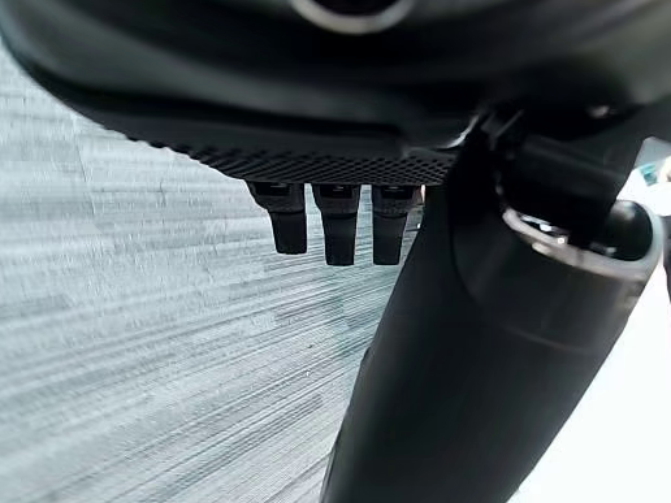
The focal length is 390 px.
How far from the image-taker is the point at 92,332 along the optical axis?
1.768ft

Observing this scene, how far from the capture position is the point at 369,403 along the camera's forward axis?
0.080 metres

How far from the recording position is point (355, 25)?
0.169 feet

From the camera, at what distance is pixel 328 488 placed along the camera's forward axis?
10.1 cm

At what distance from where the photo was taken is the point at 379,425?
0.076 meters

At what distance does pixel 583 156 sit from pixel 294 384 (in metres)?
0.747

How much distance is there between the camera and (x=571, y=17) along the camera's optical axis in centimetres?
4.9

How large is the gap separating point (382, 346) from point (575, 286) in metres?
0.034

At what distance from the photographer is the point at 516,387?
58mm

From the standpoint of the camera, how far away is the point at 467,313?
5.7cm

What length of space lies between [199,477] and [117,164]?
47.3 cm

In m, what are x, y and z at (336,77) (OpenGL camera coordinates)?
(0.000, 0.024, -0.054)

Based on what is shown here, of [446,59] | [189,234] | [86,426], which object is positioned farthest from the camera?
[189,234]

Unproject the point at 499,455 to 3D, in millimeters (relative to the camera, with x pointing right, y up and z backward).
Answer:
(28, -35, -64)

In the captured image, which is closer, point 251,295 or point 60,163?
point 60,163

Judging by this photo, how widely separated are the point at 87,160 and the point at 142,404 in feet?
1.102

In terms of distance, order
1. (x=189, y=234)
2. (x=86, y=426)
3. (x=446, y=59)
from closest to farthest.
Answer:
(x=446, y=59)
(x=86, y=426)
(x=189, y=234)

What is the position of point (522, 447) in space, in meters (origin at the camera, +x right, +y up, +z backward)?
(0.031, -0.032, -0.061)

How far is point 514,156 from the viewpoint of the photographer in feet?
0.218

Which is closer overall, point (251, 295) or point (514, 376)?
point (514, 376)

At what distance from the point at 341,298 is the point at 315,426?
263 millimetres

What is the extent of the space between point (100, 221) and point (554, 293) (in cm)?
60.7

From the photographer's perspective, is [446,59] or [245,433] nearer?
[446,59]
